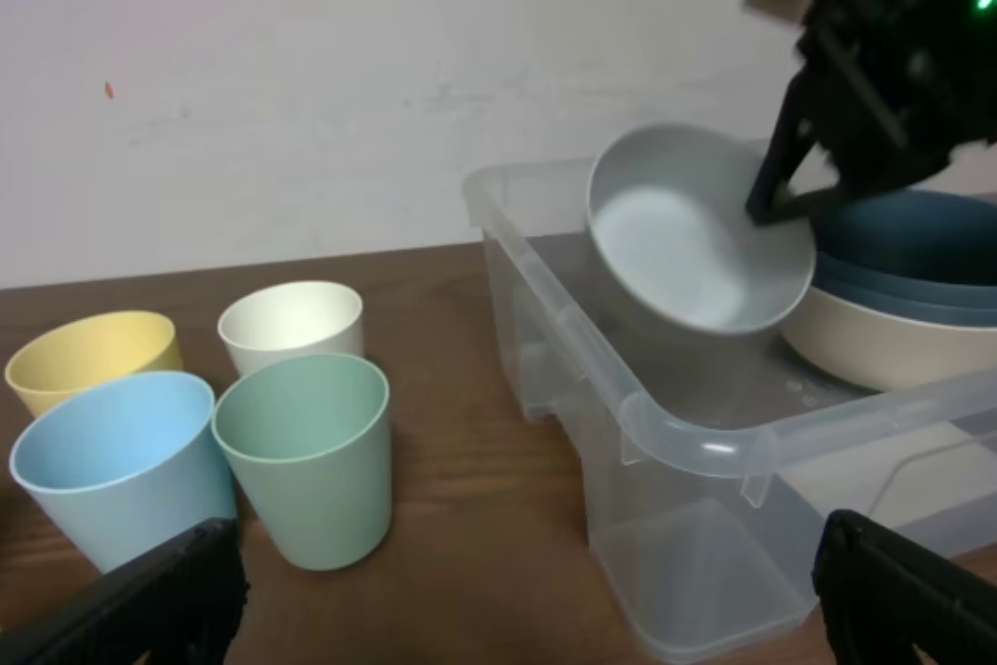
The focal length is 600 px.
Q1. If the light blue cup seen at [141, 423] should be pushed away from the white cup seen at [298, 320], do the fingers go on its right or left side in the camera image?
A1. right

Q2. In normalised coordinates running from -1 at the right edge to +1 at the left edge, is the pale green cup seen at [301, 414]'s horizontal coordinate negative or positive?
A2. positive

Q3. Suppose the pale green cup seen at [301, 414] gets nudged to the right in the picture; would it end up more centred?
A3. yes

Q4. Once the image is turned upside down by a half-turn rotation, is the yellow cup seen at [113, 344] on the right or left of the white cup seen at [298, 320]?
A4. right

Q5. Going by the picture, should the yellow cup seen at [113, 344] be shifted left or right to make it more off-centre?
A5. left

Q6. If pixel rows were numbered from the bottom of the photo upward, which of the white cup seen at [298, 320] or the light blue cup seen at [141, 423] would sit on a higher-numbered row?
A6. the white cup

